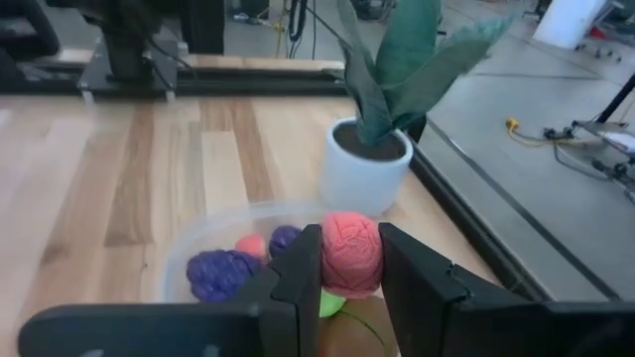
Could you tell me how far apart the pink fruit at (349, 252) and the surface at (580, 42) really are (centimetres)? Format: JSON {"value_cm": 649.8}
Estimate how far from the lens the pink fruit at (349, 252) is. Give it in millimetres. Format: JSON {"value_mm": 90}
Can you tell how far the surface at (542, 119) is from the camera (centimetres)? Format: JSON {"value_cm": 295.0}
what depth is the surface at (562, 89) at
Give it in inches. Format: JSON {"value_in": 144.7}
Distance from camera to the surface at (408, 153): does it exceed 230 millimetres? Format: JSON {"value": true}
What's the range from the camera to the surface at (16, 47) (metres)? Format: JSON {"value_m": 0.242}
